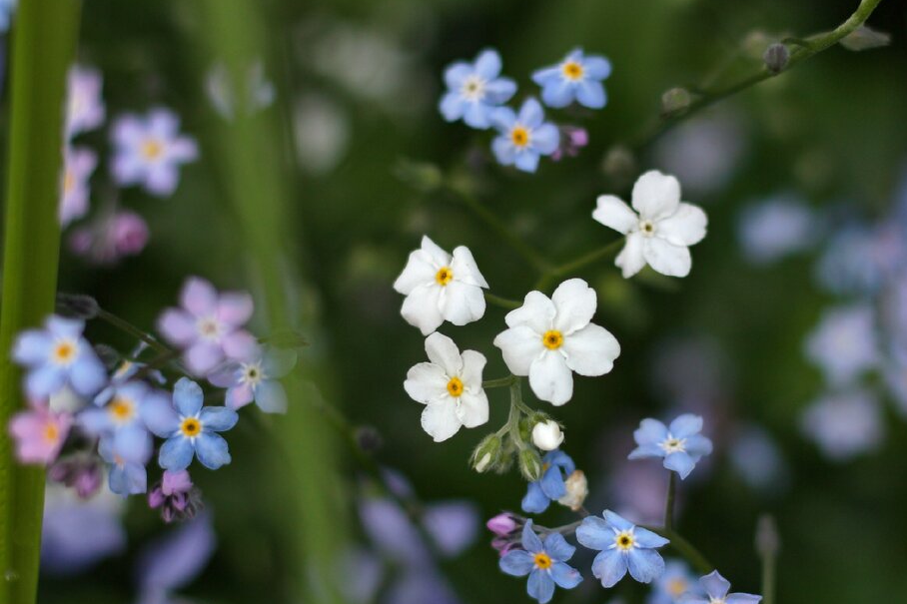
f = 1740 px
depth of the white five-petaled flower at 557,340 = 13 centimetres
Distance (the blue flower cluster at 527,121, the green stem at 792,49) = 2 centimetres
